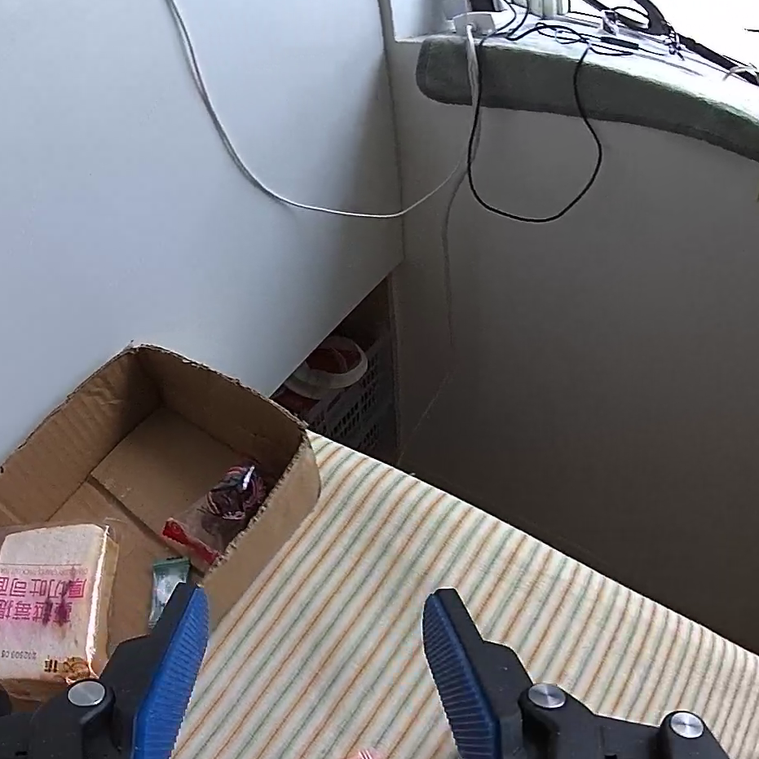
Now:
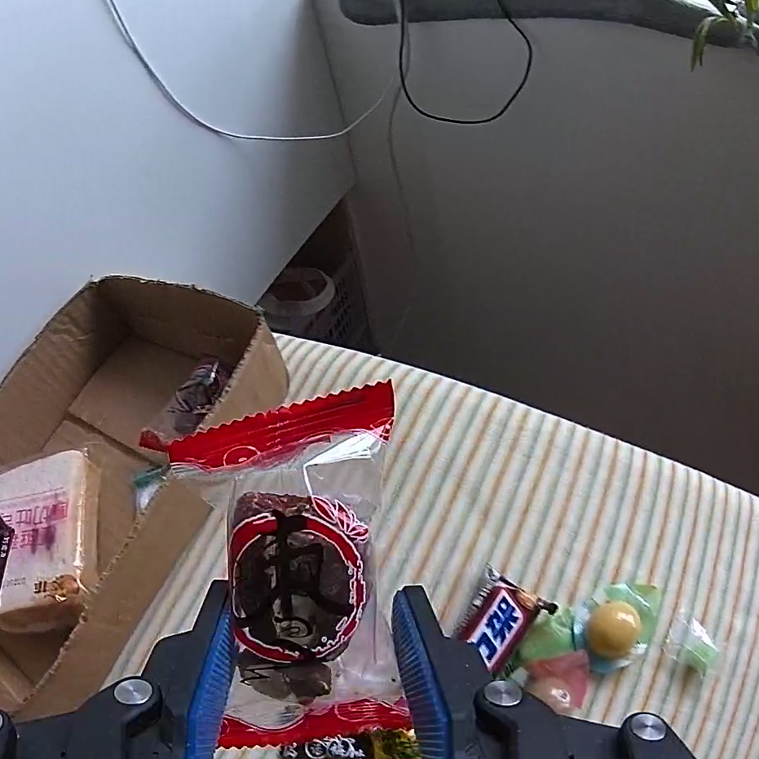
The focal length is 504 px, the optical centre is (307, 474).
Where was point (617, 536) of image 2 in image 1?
[614, 688]
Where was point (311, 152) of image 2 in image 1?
[365, 228]
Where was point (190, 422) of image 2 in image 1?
[218, 524]
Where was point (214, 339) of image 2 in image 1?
[251, 436]
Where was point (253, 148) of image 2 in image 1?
[308, 219]
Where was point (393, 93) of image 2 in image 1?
[456, 178]
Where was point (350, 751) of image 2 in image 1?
out of view
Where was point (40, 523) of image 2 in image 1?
[54, 598]
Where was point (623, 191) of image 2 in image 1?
[668, 309]
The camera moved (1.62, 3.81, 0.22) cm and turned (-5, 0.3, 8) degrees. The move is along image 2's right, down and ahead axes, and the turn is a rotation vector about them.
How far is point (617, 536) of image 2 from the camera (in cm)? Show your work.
Same point in image 1: (614, 688)
Lens distortion: too large to triangulate
Estimated depth ≈ 21.0 cm
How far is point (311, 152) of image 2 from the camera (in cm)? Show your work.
Same point in image 1: (365, 228)
Lens distortion: too large to triangulate
Estimated depth ≈ 49.4 cm
